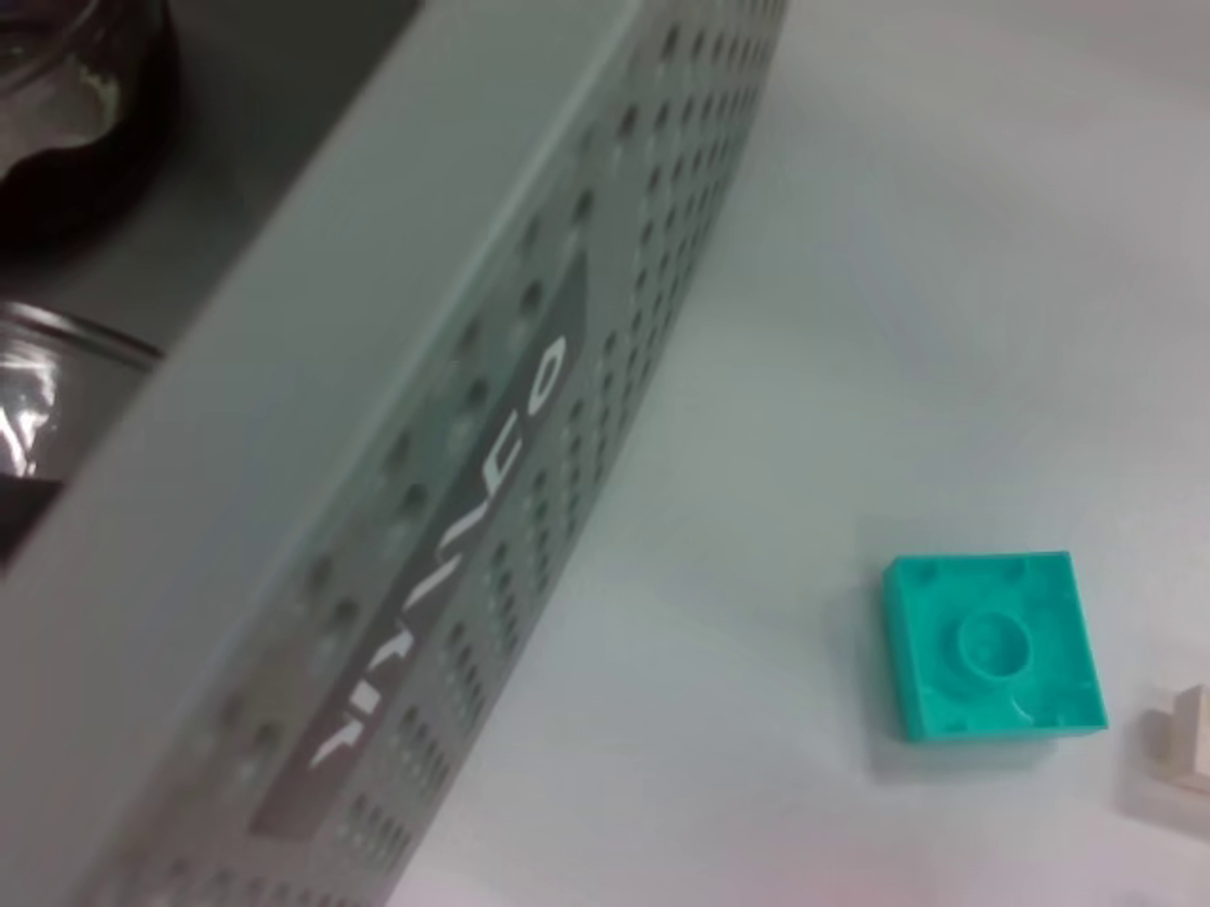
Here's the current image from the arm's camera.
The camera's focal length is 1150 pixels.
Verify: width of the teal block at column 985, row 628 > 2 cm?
Yes
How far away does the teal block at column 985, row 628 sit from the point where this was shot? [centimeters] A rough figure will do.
The camera is 20 cm from the teal block at column 985, row 628.
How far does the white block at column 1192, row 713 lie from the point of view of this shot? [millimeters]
199 mm, roughly.
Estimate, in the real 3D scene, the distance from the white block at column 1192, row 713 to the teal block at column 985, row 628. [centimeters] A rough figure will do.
Close to 4 cm.
